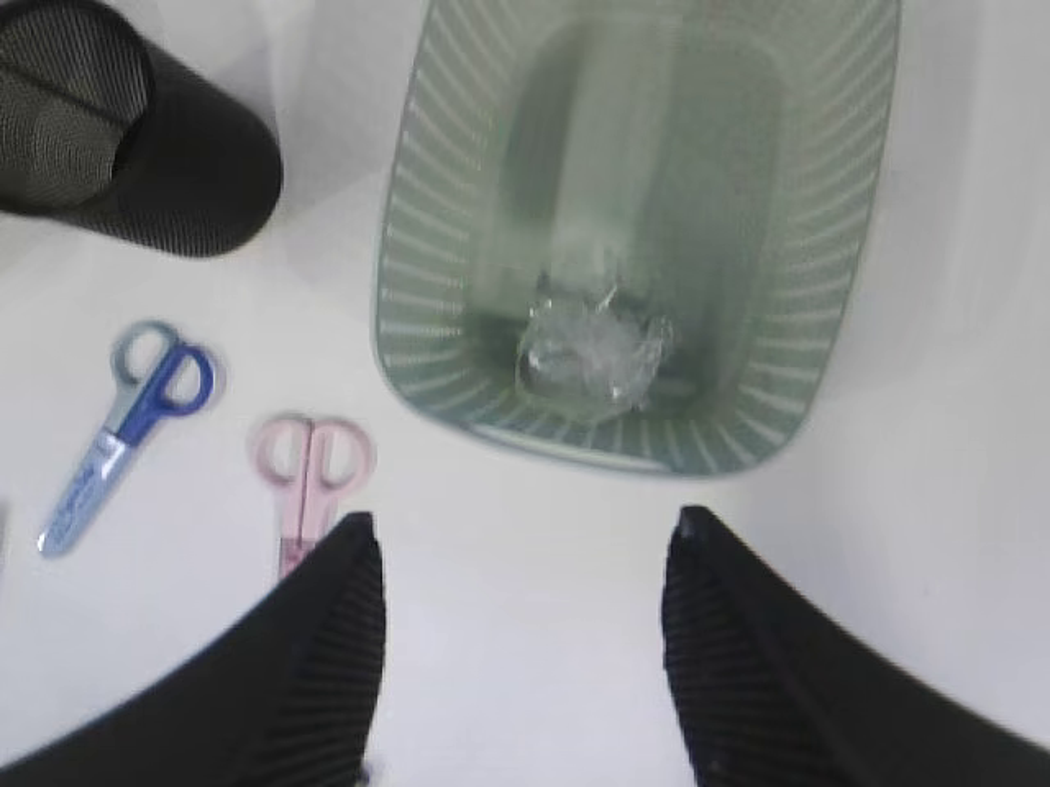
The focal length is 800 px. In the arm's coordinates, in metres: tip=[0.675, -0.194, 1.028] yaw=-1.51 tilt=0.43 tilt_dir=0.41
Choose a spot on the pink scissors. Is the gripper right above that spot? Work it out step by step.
Pink scissors: at (307, 492)
Spot straight below the gripper: (586, 412)
Gap right in the image ≈ -0.128 m
Gap up in the image ≈ -0.040 m
Image right, in the arm's axes = (cos(yaw), sin(yaw)) = (cos(-1.51), sin(-1.51)) = (0.061, -0.998)
Image up, in the arm's axes = (-sin(yaw), cos(yaw)) = (0.998, 0.061)
Move = gap right * image right + gap up * image up = -0.128 * (0.061, -0.998) + (-0.040) * (0.998, 0.061) = (-0.048, 0.125) m
New position = tip + move = (0.675, -0.194) + (-0.048, 0.125) = (0.627, -0.069) m
Distance to move = sqrt((-0.048)^2 + 0.125^2) = 0.134 m
Lined up (within 0.02 m)? 0.134 >= 0.02, so no
